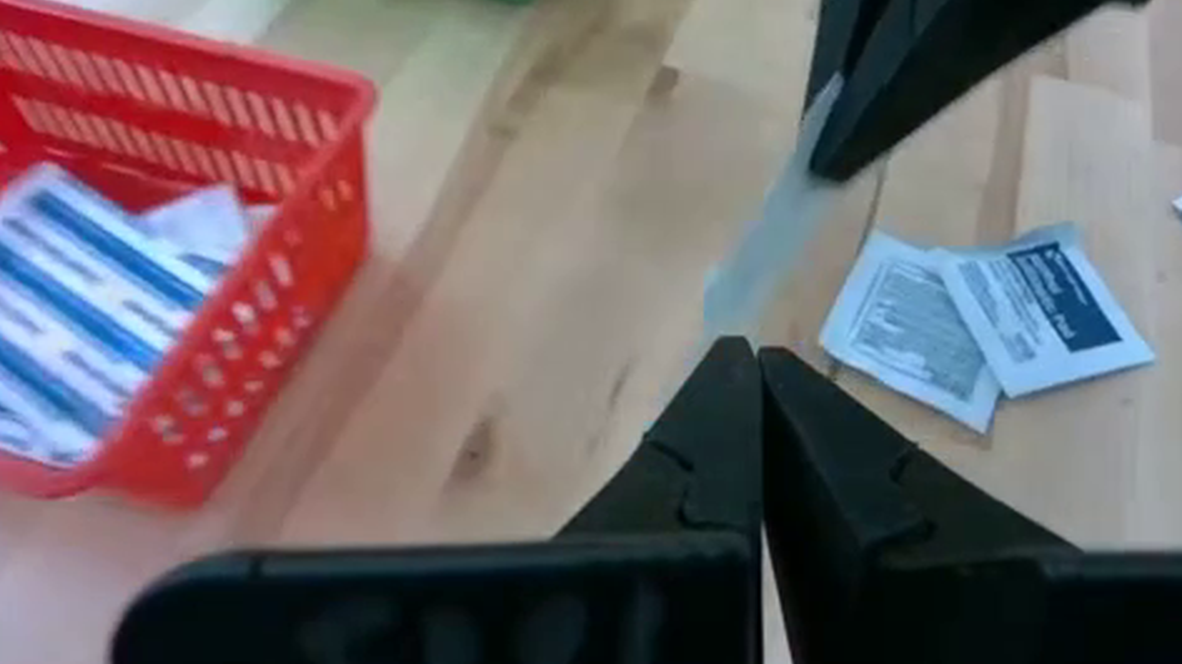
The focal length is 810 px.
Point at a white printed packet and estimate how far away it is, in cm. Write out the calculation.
Position in the image: (1043, 314)
Opposite edges: (1007, 244), (1082, 380)
Apparent span = √((1082 - 1007)² + (380 - 244)²) = 155 px
Physical span ≈ 4.6 cm
Distance from the camera = focal length × physical span / apparent span = 810 × 4.6 / 155 = 24.0 cm
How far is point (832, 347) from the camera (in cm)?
22.9
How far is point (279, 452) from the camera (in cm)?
20.6
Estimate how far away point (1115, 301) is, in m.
0.242
